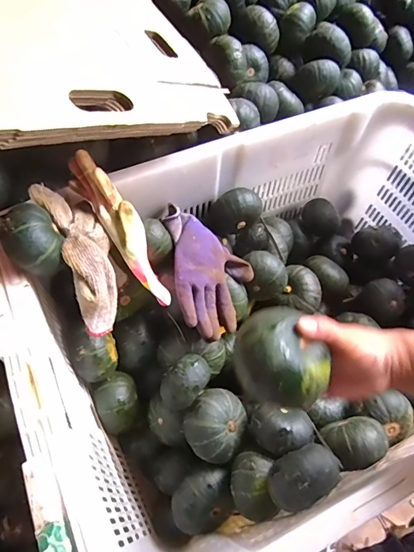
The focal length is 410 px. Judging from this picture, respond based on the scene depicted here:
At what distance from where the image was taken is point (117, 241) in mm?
483

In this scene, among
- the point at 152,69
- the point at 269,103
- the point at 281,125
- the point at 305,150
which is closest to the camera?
the point at 152,69

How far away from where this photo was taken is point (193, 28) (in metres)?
0.74

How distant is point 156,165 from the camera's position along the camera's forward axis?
1.832 feet

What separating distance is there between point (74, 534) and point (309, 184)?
24.73 inches

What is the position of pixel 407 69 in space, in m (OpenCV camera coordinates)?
(0.473, -0.488, 0.963)

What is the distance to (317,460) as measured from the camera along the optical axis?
1.470ft

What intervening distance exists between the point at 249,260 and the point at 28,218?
1.052 ft

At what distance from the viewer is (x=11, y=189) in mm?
502

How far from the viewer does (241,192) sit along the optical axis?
2.066 ft

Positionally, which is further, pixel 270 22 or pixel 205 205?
pixel 270 22

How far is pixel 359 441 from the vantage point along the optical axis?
18.64 inches

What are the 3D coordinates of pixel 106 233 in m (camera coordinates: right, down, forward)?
(-0.118, -0.050, 0.483)

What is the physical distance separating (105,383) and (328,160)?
1.693 ft

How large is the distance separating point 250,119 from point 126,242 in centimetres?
27.9

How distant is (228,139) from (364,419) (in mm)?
411

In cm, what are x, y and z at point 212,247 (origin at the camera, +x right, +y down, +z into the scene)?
(0.8, -4.2, 59.7)

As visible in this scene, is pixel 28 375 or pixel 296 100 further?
pixel 296 100

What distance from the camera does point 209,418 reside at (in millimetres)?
516

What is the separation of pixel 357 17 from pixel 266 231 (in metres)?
0.56

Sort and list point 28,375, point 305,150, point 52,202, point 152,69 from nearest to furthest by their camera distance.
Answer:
1. point 28,375
2. point 52,202
3. point 152,69
4. point 305,150

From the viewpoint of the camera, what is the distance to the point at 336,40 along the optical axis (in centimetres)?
78.3

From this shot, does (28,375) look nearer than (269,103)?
Yes
